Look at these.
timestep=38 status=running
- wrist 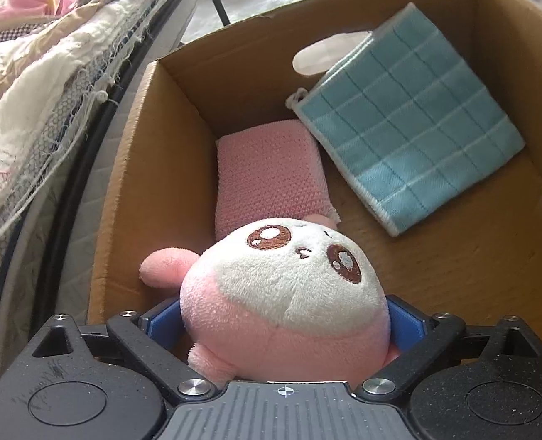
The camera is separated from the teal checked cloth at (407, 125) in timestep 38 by 210 mm.
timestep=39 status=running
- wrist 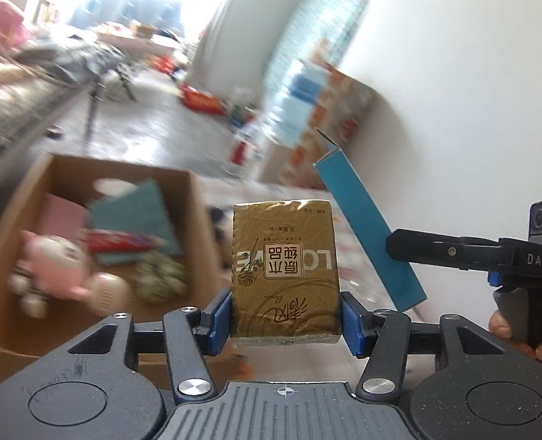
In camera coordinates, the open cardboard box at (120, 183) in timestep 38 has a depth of 139 mm.
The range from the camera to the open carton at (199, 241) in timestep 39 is 430 mm.
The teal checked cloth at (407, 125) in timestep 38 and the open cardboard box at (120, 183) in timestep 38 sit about 196 mm from each other.
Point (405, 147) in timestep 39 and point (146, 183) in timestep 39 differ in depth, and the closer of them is point (146, 183) in timestep 39.
